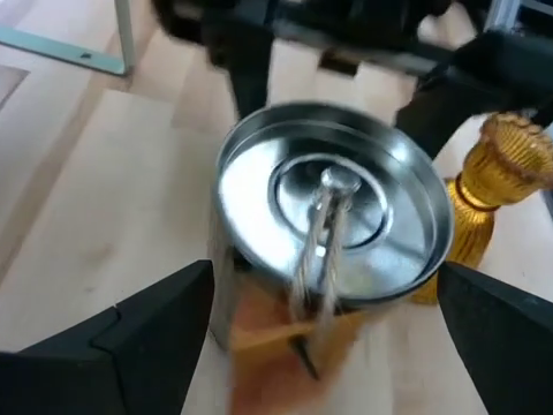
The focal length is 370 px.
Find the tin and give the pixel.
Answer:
[325, 219]

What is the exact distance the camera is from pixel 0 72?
22.9cm

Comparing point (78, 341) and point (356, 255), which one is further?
point (356, 255)

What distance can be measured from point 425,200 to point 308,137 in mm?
51

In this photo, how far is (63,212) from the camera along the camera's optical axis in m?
0.189

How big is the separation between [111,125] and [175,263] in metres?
0.098

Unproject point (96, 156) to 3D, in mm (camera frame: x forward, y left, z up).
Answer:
(210, 100, 28)

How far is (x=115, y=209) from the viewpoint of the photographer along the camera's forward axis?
195 millimetres

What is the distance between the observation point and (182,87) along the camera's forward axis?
0.843 feet

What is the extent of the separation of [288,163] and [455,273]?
0.069 metres

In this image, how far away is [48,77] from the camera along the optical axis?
23.5 centimetres

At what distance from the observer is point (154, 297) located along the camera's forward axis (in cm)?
8.1

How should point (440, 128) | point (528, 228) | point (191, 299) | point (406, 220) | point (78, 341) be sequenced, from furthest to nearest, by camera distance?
1. point (528, 228)
2. point (440, 128)
3. point (406, 220)
4. point (191, 299)
5. point (78, 341)

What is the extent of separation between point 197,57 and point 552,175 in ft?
0.777

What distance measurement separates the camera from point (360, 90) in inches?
11.82

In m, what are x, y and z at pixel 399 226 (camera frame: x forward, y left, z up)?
(0.131, -0.044, -0.007)

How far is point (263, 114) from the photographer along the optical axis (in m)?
0.142

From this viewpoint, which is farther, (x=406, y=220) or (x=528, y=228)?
(x=528, y=228)
